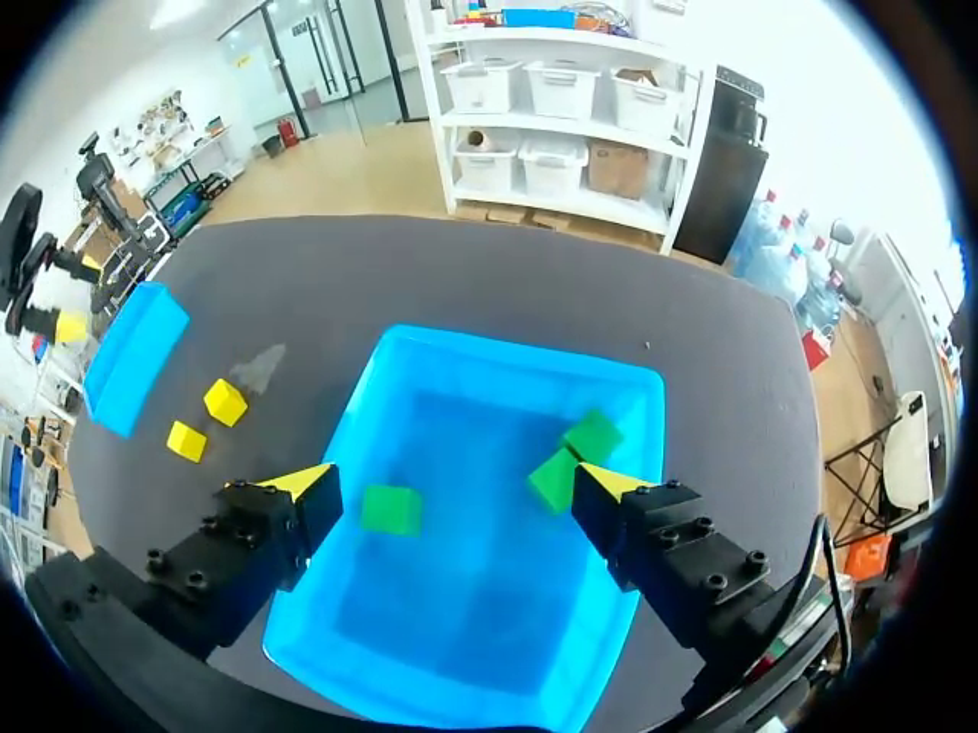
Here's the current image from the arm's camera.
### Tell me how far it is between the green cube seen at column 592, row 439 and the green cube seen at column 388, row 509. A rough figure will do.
13 cm

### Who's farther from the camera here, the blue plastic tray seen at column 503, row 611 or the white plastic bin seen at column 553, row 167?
the white plastic bin

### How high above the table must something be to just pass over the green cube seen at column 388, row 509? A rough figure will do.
4 cm

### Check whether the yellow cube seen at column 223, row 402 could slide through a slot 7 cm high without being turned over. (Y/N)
Y

